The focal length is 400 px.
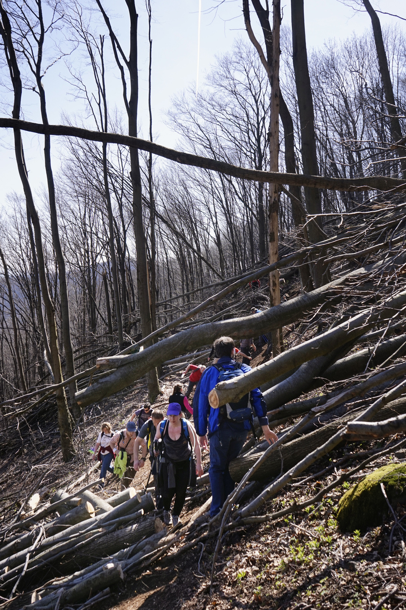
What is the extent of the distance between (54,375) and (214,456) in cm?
597

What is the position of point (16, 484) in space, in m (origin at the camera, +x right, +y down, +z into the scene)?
(-4.42, 4.25, 9.45)

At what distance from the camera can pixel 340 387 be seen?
537cm

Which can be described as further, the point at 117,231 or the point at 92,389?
the point at 117,231

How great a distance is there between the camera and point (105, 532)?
514 centimetres

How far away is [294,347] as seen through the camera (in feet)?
11.9

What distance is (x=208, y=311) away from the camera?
16.9m

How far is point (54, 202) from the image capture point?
390 inches

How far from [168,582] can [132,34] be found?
35.6 feet

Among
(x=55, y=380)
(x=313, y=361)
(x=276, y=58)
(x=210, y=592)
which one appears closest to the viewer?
(x=210, y=592)

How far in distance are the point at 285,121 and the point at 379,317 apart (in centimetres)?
678

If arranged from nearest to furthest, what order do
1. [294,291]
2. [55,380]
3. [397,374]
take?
[397,374], [55,380], [294,291]

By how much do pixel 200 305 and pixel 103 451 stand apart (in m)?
4.91

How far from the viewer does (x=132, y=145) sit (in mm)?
2174

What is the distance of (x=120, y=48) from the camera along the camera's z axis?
986 centimetres

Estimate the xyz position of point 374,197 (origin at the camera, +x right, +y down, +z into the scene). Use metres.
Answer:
(1.43, -0.89, 3.31)

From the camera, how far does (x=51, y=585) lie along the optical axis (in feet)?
14.9

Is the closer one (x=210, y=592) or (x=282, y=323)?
(x=210, y=592)

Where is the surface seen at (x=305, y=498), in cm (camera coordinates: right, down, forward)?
(105, 199, 411)

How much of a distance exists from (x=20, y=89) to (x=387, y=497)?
10.4 meters

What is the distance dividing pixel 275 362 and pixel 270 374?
168mm

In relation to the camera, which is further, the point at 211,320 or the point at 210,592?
the point at 211,320

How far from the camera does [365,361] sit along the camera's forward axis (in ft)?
18.2
